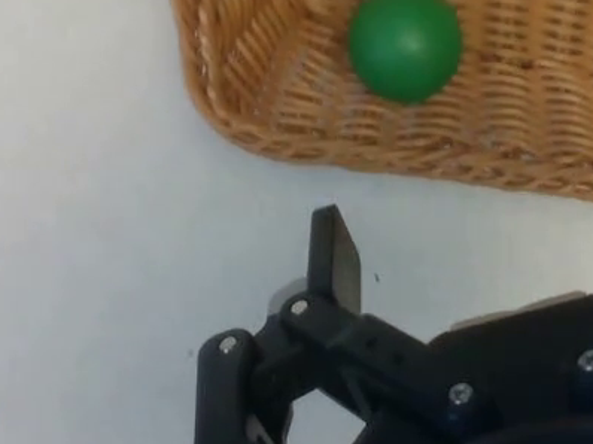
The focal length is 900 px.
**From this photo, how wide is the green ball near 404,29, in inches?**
Roughly 1.7 inches.

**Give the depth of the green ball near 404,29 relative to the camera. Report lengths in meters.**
Roughly 0.330 meters.

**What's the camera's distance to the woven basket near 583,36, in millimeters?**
Roughly 358 millimeters.

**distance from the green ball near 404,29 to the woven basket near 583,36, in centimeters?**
Roughly 7.6 centimeters.

